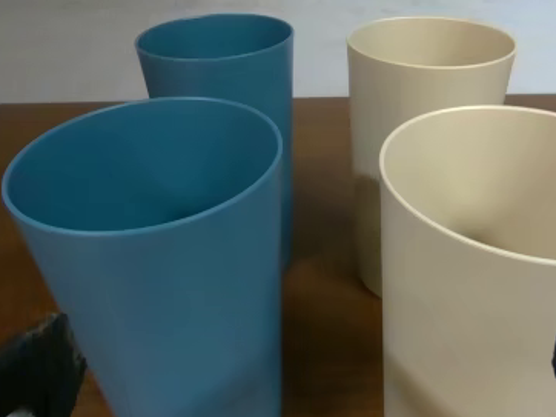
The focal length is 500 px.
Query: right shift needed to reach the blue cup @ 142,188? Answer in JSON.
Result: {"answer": false}
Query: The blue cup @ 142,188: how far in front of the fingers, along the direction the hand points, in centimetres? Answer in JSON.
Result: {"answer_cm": 11.1}
